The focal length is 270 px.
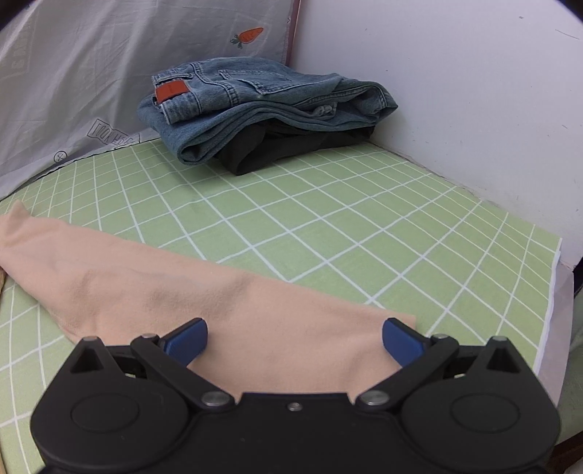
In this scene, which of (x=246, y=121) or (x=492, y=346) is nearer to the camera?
(x=492, y=346)

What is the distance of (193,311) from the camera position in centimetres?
15.2

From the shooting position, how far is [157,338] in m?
0.088

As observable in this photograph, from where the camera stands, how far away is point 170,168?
327 millimetres

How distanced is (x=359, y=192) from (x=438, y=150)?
186 mm

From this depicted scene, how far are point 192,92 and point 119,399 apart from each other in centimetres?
30.9

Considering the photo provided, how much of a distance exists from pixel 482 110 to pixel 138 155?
0.533 m

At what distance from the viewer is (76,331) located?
13.4 cm

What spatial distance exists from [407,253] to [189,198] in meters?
0.223

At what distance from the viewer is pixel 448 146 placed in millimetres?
347

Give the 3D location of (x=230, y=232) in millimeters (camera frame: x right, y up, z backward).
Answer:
(-58, 18, -230)

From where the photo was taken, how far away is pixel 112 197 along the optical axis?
0.876 ft

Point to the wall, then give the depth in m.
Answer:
(456, 91), 0.297 m

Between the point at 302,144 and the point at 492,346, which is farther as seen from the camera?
the point at 302,144

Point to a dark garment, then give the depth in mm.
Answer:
[292, 150], 351 mm

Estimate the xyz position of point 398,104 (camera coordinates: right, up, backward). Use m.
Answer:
(0.167, 0.248, -0.383)

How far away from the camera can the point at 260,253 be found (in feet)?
0.699

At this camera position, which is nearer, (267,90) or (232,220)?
(232,220)

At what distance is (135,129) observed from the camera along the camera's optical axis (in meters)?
0.420
